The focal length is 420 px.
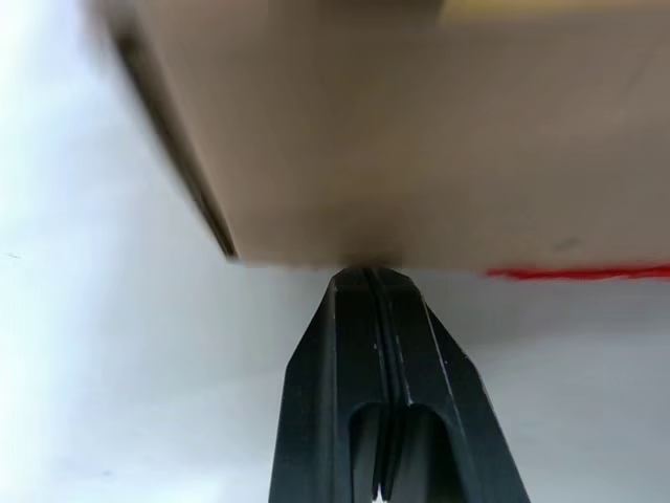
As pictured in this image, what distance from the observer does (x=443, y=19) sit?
0.207 ft

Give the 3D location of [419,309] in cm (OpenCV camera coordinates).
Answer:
(1.5, 1.0, 7.1)

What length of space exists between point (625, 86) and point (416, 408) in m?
0.062

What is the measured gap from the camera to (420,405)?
5.7 cm

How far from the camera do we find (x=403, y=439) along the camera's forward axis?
0.198ft

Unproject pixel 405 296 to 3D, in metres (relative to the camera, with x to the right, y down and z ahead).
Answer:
(0.013, 0.008, 0.073)

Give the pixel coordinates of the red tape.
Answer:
(586,274)

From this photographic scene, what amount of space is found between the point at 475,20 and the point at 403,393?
0.057m

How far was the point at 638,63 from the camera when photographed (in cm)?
6.4

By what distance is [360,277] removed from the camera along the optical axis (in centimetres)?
7.4

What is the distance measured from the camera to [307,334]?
71 millimetres

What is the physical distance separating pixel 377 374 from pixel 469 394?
1.4 centimetres

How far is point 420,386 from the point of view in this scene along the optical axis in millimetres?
59

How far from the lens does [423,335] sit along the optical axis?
2.61 inches
